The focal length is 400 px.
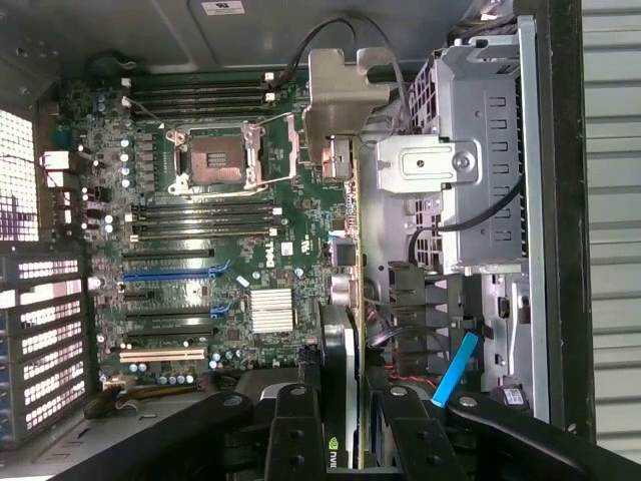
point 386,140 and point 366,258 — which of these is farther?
point 366,258

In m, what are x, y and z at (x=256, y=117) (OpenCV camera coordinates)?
(-0.065, -0.132, 0.408)

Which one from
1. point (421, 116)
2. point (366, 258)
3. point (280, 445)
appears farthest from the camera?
point (366, 258)

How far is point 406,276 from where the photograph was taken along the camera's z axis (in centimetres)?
34.2

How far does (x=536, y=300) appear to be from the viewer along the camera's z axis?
0.269 meters

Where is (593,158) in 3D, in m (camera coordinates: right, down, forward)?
(0.287, -0.091, 0.408)

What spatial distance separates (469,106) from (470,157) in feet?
0.143

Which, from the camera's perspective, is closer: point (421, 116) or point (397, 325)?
point (397, 325)

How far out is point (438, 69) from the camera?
1.095 ft

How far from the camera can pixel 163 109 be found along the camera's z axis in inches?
15.97

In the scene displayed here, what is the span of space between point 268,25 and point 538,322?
311 millimetres

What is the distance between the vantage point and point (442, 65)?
0.333 metres

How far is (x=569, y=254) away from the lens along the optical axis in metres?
0.269

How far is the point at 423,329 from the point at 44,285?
33.5cm

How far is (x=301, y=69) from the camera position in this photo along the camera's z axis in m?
0.408

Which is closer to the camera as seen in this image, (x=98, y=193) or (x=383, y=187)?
(x=383, y=187)

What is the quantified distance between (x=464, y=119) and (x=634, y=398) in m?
0.343

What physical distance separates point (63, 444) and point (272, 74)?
0.373 m

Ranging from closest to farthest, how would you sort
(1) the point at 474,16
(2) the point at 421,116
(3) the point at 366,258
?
1. (1) the point at 474,16
2. (2) the point at 421,116
3. (3) the point at 366,258

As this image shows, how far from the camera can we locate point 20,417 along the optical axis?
1.013 feet

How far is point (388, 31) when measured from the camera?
34.4cm

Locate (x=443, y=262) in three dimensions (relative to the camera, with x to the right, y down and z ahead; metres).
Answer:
(0.107, 0.014, 0.342)

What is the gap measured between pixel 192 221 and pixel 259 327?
129 millimetres
